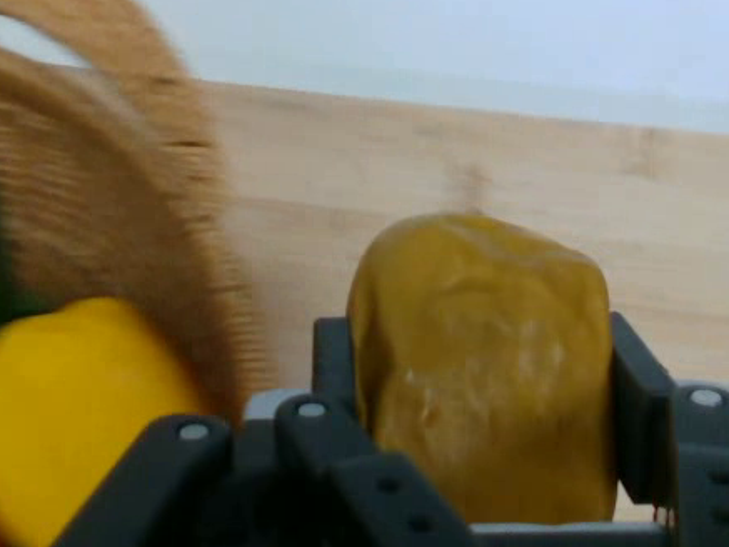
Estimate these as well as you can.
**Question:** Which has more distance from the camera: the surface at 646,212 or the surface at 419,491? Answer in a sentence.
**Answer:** Of the pair the surface at 419,491 and the surface at 646,212, the one farther out is the surface at 646,212.

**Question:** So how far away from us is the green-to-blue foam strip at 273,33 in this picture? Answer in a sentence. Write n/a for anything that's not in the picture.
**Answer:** n/a

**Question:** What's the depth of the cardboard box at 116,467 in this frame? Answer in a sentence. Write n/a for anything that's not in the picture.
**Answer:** n/a

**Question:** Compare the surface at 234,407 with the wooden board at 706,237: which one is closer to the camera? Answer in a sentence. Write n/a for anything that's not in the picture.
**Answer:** When the surface at 234,407 and the wooden board at 706,237 are compared by distance to the camera, the closer is the surface at 234,407.

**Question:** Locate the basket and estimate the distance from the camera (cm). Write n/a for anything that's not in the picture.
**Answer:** 87,14, 26.8 cm

